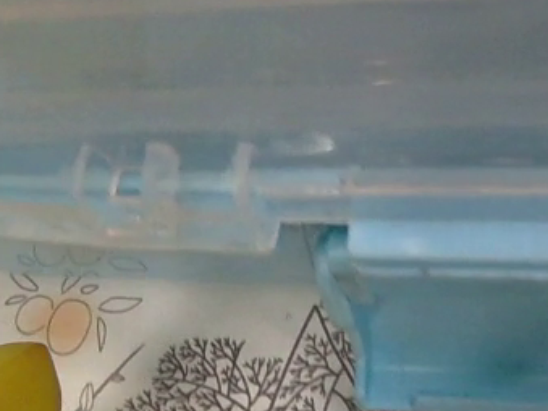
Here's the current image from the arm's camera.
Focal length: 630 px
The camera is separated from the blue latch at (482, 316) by 6.8 cm.
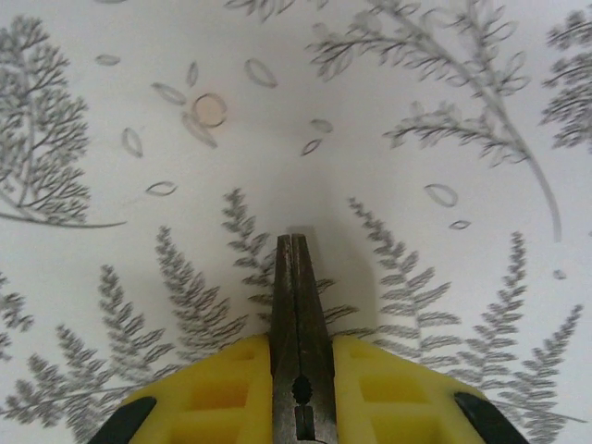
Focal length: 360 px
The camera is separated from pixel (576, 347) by 9.9 cm.
